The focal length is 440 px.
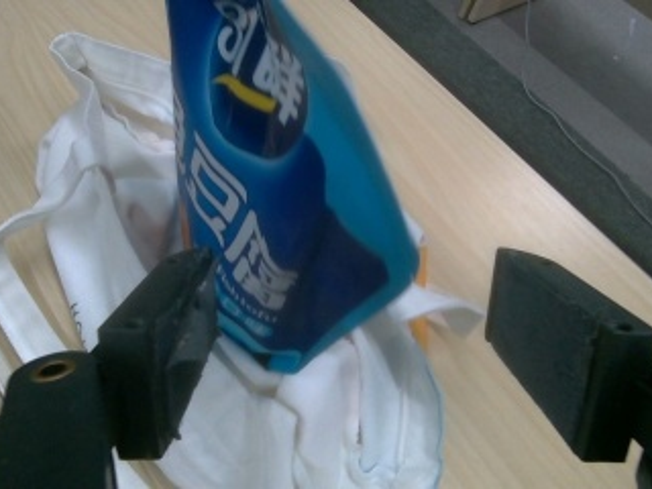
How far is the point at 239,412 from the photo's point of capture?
21.6 cm

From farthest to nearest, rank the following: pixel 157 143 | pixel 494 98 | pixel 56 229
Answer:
pixel 494 98, pixel 157 143, pixel 56 229

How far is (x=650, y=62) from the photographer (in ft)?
4.913

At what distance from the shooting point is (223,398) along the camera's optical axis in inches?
8.53

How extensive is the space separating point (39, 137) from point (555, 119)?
132.3cm

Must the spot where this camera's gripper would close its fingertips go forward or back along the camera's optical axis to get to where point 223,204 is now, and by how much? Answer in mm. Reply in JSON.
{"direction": "forward", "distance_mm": 56}

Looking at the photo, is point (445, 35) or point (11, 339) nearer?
point (11, 339)

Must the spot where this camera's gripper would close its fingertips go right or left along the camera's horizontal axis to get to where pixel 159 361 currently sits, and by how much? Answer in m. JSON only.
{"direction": "left", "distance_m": 0.030}

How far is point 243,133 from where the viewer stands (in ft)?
0.454

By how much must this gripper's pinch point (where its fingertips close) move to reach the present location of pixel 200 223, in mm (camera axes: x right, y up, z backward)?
(-57, 15, -71)

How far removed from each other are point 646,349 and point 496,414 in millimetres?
263

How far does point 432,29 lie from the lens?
4.589 feet

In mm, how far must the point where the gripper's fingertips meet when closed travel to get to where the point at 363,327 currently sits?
147

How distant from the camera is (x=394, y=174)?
38.7cm

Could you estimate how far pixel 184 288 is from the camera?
7.8cm

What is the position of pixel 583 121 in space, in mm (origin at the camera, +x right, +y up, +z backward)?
(749, 359, -1307)

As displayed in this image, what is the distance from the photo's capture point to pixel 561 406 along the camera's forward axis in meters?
0.076

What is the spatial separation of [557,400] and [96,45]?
0.337m

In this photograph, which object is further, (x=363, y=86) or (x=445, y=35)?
(x=445, y=35)

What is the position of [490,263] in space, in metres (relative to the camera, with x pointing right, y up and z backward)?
(0.131, -0.015, -0.359)

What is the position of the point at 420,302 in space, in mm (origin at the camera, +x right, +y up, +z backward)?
(50, -31, -237)

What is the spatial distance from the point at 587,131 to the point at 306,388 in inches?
53.84

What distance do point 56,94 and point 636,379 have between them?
0.441 metres

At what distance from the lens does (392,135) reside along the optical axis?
40.9 centimetres

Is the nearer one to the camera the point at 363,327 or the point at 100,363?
the point at 100,363

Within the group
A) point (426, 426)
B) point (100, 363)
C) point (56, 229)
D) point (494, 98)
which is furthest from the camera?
point (494, 98)

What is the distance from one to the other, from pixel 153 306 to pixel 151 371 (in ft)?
0.036
